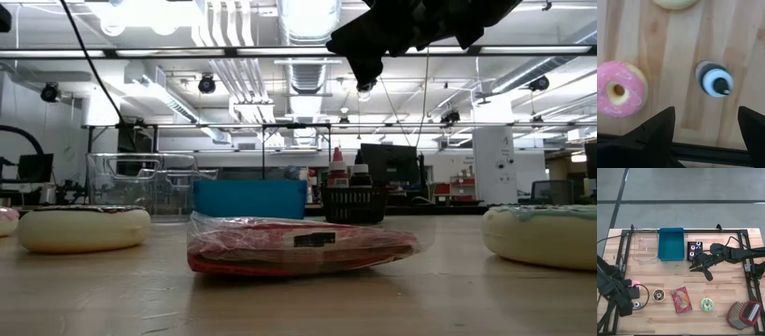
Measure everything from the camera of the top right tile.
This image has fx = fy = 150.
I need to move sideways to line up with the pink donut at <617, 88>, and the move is 12.1 cm to the left.
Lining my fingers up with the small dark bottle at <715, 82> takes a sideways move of 1.0 cm to the right.
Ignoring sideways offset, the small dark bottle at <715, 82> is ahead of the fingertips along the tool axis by 3.9 cm.
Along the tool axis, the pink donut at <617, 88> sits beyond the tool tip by 10.5 cm.
